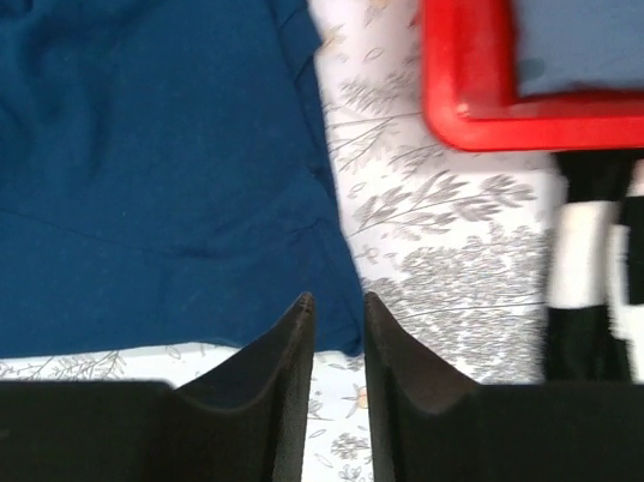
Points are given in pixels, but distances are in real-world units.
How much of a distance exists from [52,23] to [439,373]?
0.285 meters

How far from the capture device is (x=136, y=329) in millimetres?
280

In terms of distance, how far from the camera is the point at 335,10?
0.872 ft

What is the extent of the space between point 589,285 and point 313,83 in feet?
0.631

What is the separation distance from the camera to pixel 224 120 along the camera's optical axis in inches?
10.57

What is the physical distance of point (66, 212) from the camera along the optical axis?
0.276m

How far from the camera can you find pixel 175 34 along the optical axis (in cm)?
26.5

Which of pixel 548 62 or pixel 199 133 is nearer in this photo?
pixel 548 62

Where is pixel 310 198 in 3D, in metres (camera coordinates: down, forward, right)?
(-0.024, 0.272, -0.007)

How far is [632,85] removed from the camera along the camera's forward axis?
23.7 centimetres

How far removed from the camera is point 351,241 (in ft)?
0.921

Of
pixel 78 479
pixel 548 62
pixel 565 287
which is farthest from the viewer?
pixel 565 287

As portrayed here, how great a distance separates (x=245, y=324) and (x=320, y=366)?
53 millimetres

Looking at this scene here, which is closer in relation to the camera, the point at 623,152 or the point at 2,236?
the point at 623,152

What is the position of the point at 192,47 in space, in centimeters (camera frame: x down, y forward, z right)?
(-10.8, 26.5, -7.2)

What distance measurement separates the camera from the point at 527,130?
19.6 centimetres

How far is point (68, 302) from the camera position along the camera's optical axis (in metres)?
0.278

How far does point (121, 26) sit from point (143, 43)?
1.5cm

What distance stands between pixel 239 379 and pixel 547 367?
24.9cm

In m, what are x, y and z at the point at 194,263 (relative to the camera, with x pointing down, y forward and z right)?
(0.013, 0.278, -0.074)

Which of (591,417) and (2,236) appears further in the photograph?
(2,236)

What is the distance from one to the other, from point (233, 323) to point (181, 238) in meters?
0.058

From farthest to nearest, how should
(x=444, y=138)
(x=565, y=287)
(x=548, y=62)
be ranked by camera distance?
(x=565, y=287)
(x=548, y=62)
(x=444, y=138)
